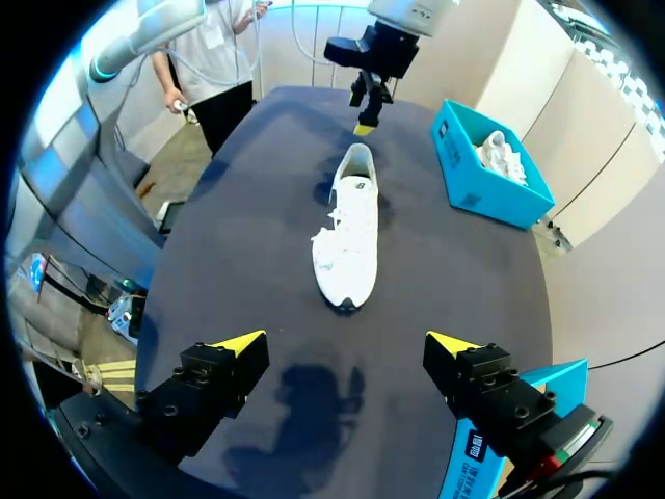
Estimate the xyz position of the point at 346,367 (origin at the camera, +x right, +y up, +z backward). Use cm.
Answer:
(-0.1, -17.8, -31.7)

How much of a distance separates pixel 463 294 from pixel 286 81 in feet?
7.88

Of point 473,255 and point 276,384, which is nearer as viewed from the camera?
point 276,384

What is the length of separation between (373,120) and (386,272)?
26.1cm

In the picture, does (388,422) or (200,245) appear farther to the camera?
(200,245)

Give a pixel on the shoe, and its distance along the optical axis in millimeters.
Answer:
(351, 234), 330 millimeters

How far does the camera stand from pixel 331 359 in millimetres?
321

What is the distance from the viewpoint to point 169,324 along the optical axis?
0.983 feet

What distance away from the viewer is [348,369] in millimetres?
316

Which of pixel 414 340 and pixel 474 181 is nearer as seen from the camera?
pixel 414 340

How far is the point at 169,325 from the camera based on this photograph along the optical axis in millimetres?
299

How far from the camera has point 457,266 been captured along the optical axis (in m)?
0.42

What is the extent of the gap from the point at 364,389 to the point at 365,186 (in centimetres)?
33.0

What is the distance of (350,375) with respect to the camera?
31.2cm

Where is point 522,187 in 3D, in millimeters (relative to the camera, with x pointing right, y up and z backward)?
(410, 160, -372)

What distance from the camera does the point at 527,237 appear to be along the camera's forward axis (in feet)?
1.60

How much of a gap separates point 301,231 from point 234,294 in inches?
6.86

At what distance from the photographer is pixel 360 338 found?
34.0 centimetres
